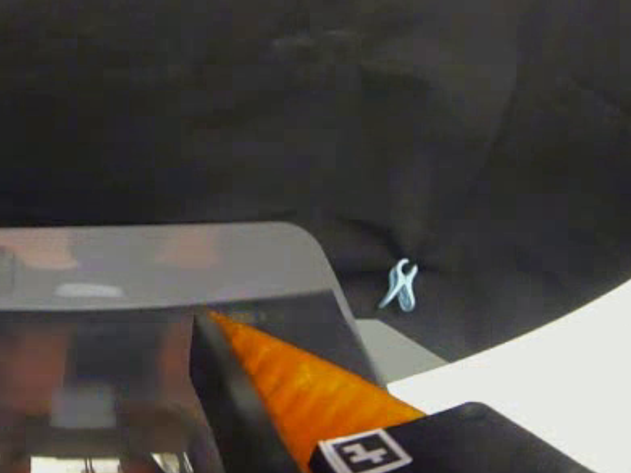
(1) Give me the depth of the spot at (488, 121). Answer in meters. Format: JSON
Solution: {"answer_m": 1.016}
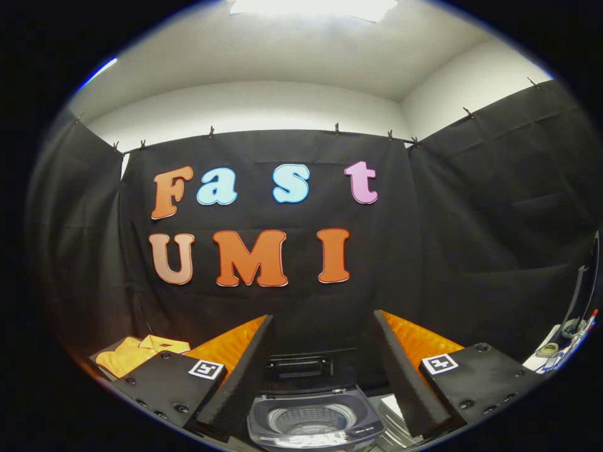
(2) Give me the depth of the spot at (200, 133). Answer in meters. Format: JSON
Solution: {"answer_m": 1.405}
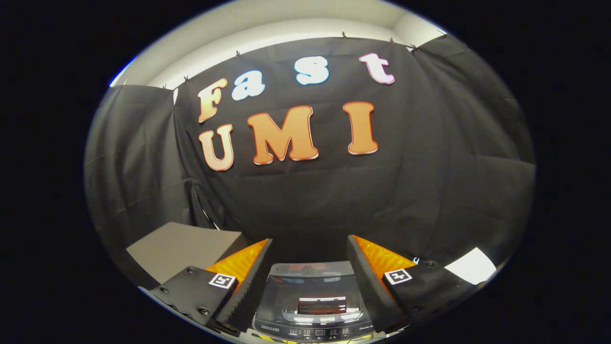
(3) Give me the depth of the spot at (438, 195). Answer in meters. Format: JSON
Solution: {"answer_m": 0.791}
